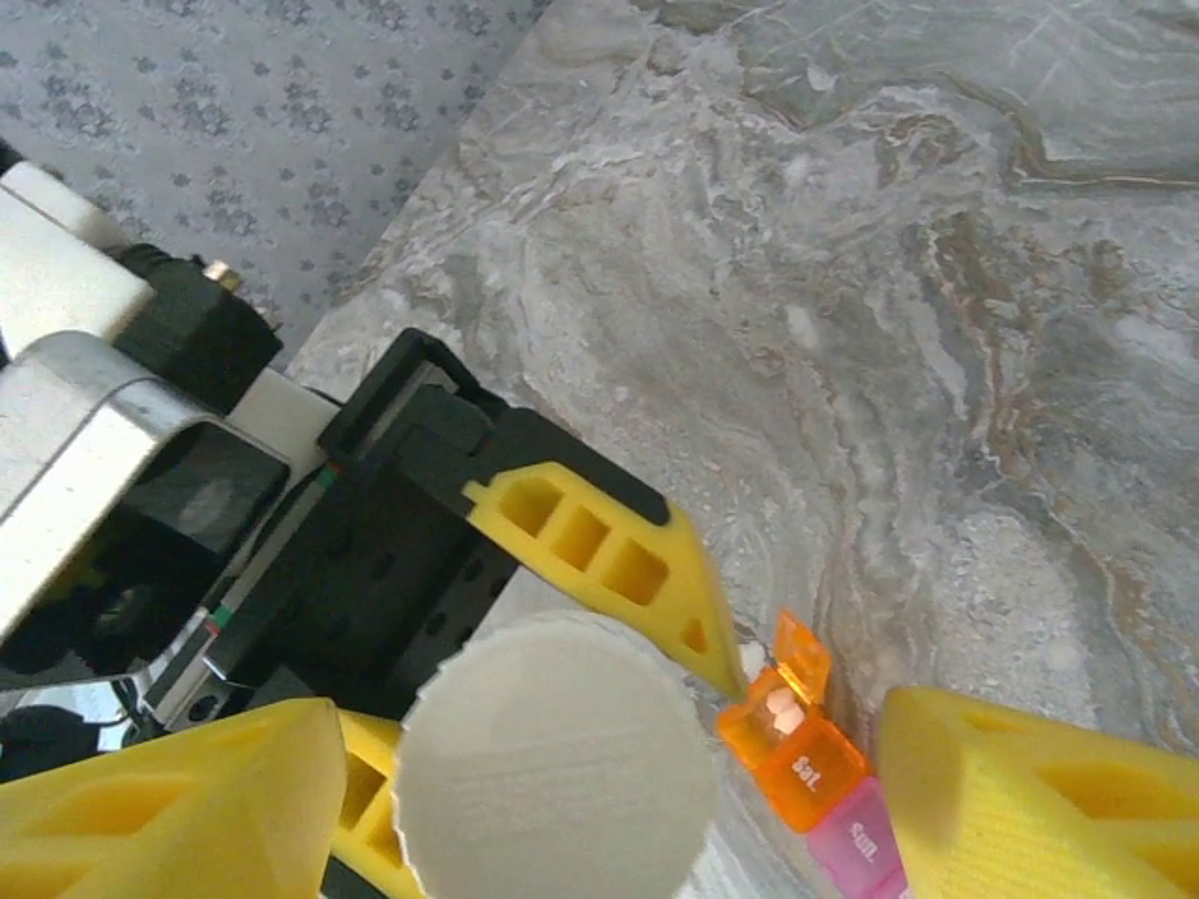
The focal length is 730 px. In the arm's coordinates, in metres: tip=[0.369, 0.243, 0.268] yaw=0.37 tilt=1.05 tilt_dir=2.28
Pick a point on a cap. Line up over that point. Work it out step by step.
Cap: pixel (557, 759)
Spot straight below the gripper: (610, 727)
Error right in the image ≈ -0.005 m
Error up in the image ≈ -0.004 m
Image right, in the arm's axes = (cos(yaw), sin(yaw)) = (cos(0.37), sin(0.37)) = (0.932, 0.362)
Image up, in the arm's axes = (-sin(yaw), cos(yaw)) = (-0.362, 0.932)
Move = error right × image right + error up × image up = -0.005 × (0.932, 0.362) + (-0.004) × (-0.362, 0.932) = (-0.003, -0.006) m
New position = tip + move = (0.369, 0.243) + (-0.003, -0.006) = (0.366, 0.237) m
Distance to move = √((-0.003)² + (-0.006)²) = 0.007 m
Lined up before moving (within 0.02 m)? 0.007 < 0.02, so yes
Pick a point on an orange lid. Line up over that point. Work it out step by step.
Orange lid: pixel (806, 656)
Spot straight below the gripper: (610, 727)
Error right in the image ≈ -0.030 m (as if seen from straight overhead; perspective puts the point's pixel right of the landing spot)
Error up in the image ≈ 0.055 m
Image right, in the arm's axes = (cos(yaw), sin(yaw)) = (cos(0.37), sin(0.37)) = (0.932, 0.362)
Image up, in the arm's axes = (-sin(yaw), cos(yaw)) = (-0.362, 0.932)
Move = error right × image right + error up × image up = -0.030 × (0.932, 0.362) + 0.055 × (-0.362, 0.932) = (-0.048, 0.040) m
New position = tip + move = (0.369, 0.243) + (-0.048, 0.040) = (0.321, 0.283) m
Distance to move = √((-0.048)² + 0.040²) = 0.062 m
Lined up before moving (within 0.02 m)? 0.062 ≥ 0.02, so no
